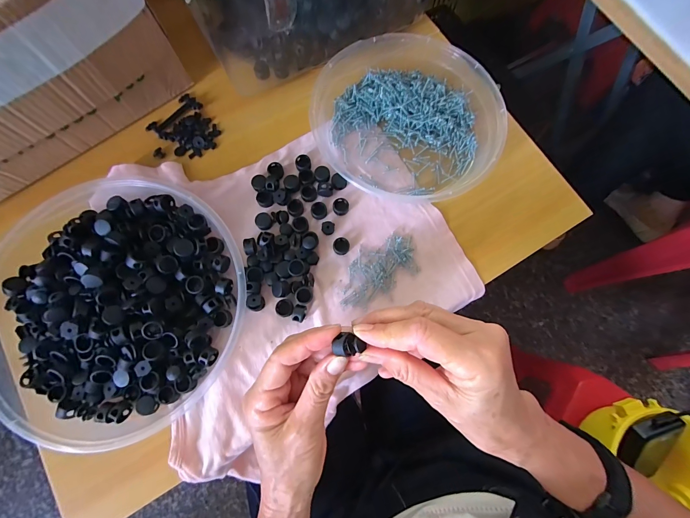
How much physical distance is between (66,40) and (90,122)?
90mm

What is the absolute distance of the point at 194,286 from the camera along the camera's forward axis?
0.967ft

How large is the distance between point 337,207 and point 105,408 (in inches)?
11.10

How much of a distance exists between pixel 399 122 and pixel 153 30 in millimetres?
262

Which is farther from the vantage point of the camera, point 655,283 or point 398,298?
point 655,283

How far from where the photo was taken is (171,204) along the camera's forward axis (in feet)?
1.019

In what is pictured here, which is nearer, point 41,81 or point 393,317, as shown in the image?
point 393,317

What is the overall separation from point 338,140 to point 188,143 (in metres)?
0.169

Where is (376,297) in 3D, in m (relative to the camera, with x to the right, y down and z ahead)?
(0.032, 0.040, 0.317)

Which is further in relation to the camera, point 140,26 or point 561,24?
point 561,24

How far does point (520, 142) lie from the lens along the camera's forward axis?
368 millimetres

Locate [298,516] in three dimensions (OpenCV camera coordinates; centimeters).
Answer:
(-3.4, 18.7, 22.5)

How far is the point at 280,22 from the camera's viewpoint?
0.949 ft

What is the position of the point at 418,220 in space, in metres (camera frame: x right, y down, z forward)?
(0.080, -0.042, 0.338)

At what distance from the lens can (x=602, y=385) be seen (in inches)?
21.96

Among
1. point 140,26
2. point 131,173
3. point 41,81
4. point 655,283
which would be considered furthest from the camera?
point 655,283

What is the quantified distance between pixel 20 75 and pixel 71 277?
0.544ft

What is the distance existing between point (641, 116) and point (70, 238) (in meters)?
0.958

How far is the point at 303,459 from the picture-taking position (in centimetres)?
21.5

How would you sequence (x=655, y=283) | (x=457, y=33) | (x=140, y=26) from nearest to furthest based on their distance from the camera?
1. (x=140, y=26)
2. (x=457, y=33)
3. (x=655, y=283)

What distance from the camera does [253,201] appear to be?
1.108ft

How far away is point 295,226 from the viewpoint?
0.329m

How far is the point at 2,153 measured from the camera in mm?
288
